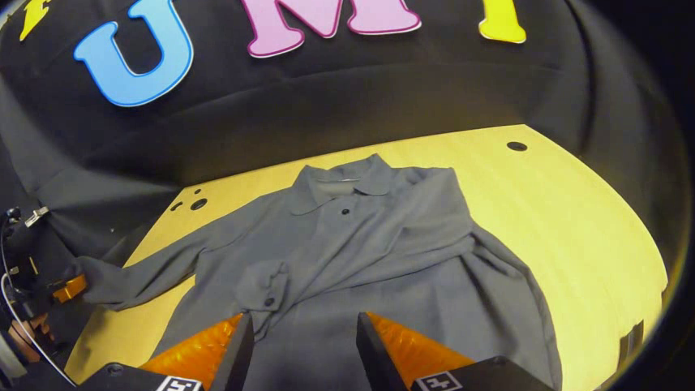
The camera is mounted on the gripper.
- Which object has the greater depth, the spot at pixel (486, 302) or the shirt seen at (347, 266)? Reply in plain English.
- Depth comparison of the spot at pixel (486, 302) and the shirt seen at (347, 266): the farther is the shirt seen at (347, 266).
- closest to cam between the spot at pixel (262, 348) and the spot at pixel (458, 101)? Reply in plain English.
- Of the spot at pixel (262, 348) and the spot at pixel (458, 101), nearest the camera position is the spot at pixel (262, 348).
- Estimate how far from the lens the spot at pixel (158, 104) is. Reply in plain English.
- From where the picture was taken, the spot at pixel (158, 104) is about 458 mm away.
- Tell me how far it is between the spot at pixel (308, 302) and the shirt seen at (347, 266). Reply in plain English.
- distance from the spot at pixel (308, 302) to the shirt seen at (347, 266) is roughly 76 mm
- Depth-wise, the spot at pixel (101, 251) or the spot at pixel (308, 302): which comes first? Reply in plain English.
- Between the spot at pixel (101, 251) and the spot at pixel (308, 302), the one closer to the camera is the spot at pixel (308, 302).
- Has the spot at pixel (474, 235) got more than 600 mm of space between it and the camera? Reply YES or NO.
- NO
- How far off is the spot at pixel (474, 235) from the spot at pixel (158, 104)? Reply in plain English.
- Taking depth into account, the spot at pixel (158, 104) and the spot at pixel (474, 235) are 697 mm apart.
